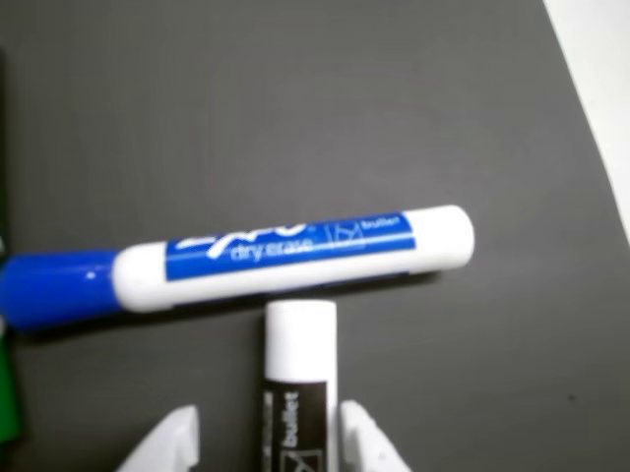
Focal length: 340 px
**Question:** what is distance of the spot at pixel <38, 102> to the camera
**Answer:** 10.6 centimetres

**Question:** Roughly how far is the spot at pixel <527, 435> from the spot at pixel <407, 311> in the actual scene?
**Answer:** 5.0 centimetres

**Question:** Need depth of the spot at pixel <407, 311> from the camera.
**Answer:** 10.7 centimetres

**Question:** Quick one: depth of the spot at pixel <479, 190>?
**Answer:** 11.9 centimetres

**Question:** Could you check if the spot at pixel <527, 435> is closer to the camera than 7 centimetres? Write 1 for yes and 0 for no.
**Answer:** 0

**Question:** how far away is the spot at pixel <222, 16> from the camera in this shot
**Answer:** 12.3 centimetres

